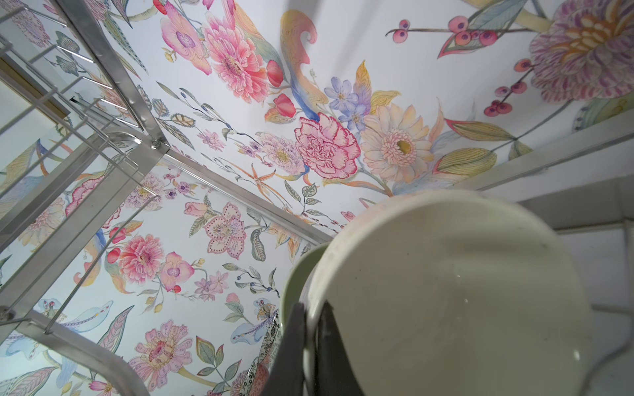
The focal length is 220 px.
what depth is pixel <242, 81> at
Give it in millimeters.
About 359 millimeters

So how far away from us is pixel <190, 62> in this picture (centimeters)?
About 37.7 centimeters

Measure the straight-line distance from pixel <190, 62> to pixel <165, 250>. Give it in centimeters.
About 55.3 centimeters

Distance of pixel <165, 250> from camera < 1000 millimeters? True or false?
True

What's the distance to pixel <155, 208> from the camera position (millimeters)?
About 717 millimeters

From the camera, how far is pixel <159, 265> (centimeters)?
About 67.6 centimeters

